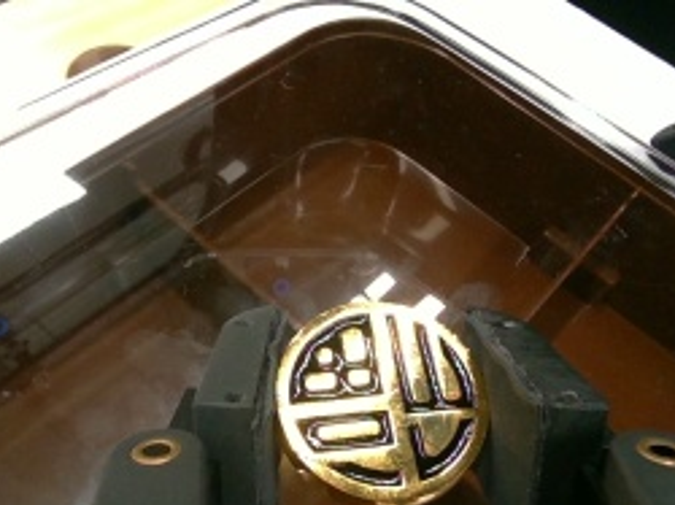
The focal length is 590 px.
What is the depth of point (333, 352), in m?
0.094
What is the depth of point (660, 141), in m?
0.283
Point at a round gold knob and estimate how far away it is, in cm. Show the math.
Pixel: (382, 406)
Endpoints: (293, 343), (470, 461)
Size in pixels = √((470 - 293)² + (461 - 343)²) = 213 px
Physical size ≈ 3.2 cm
Depth = focal length × physical size / size in pixels = 590 × 3.2 / 213 = 8.9 cm
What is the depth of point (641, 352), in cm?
23.4
